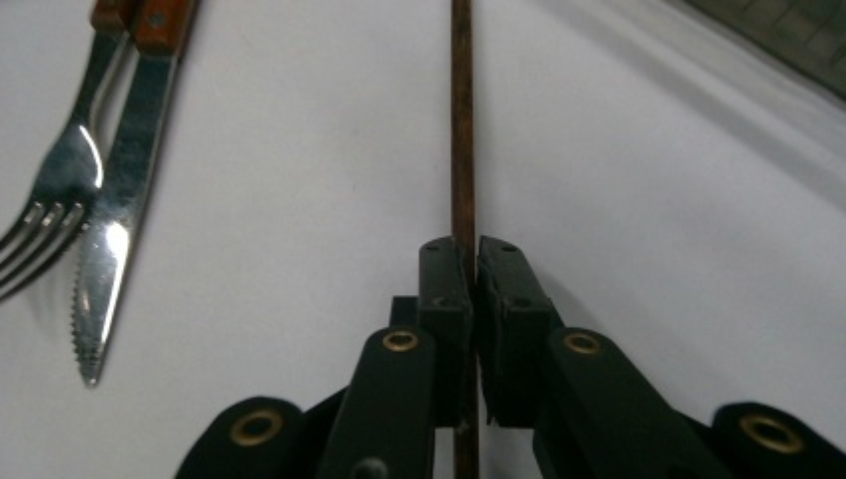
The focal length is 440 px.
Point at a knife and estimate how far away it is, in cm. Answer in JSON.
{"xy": [160, 34], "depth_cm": 14.3}
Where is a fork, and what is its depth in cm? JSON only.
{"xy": [48, 224], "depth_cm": 12.8}
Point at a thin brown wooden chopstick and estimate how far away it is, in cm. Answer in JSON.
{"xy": [465, 436], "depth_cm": 8.1}
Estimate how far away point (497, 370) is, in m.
0.07
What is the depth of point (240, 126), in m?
0.14
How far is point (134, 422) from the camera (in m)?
0.11
